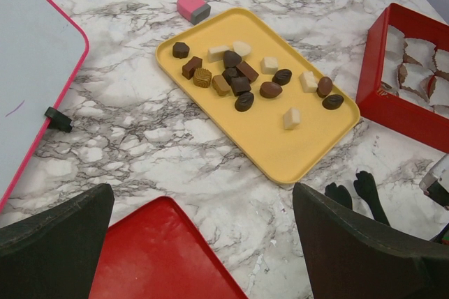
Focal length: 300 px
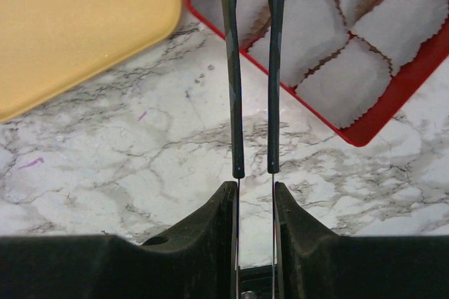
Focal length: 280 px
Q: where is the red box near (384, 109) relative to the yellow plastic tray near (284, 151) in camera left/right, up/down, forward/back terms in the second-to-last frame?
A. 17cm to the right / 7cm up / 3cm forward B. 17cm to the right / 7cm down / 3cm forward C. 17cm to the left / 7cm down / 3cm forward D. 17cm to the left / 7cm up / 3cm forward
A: A. 17cm to the right / 7cm up / 3cm forward
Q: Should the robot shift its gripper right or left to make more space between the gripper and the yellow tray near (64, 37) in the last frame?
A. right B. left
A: A. right
